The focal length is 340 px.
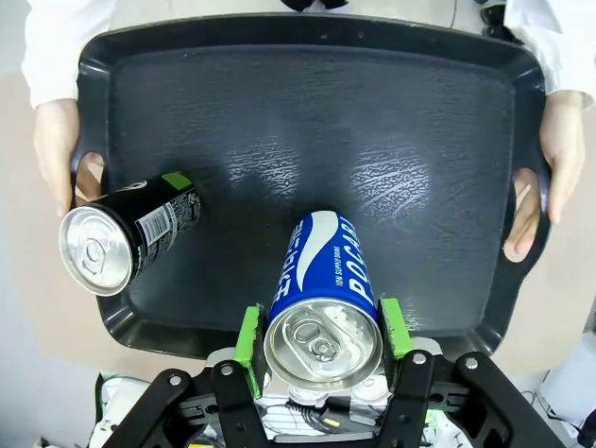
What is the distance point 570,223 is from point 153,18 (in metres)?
0.732

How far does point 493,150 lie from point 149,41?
0.290m

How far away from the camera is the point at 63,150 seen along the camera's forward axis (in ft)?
0.729

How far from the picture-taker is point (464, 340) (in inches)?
11.78

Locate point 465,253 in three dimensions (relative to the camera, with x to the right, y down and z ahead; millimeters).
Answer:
(149, 26, 279)

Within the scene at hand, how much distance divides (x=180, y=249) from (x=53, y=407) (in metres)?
2.778

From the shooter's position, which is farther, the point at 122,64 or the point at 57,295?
the point at 57,295

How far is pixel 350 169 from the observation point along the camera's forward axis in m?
0.264

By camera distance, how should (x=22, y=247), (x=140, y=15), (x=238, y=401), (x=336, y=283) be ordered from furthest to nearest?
(x=22, y=247)
(x=140, y=15)
(x=336, y=283)
(x=238, y=401)

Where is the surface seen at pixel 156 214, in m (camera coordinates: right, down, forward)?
(-0.086, -0.006, 0.195)

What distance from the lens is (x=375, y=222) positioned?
275 mm

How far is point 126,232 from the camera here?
16.0 centimetres

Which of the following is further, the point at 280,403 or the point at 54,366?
the point at 54,366

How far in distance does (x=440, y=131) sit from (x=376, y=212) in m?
0.084

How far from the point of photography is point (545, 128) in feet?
0.691

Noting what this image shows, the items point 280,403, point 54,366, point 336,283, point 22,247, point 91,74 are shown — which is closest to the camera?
point 336,283

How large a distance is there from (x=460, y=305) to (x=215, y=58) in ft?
1.005

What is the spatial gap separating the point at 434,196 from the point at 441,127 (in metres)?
0.057

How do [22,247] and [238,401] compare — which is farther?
[22,247]

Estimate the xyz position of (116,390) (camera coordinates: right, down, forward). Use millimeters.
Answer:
(-464, 425, 717)

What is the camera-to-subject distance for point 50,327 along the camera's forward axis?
1.838 feet

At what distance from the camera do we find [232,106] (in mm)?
253

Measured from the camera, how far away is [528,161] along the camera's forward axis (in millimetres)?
238
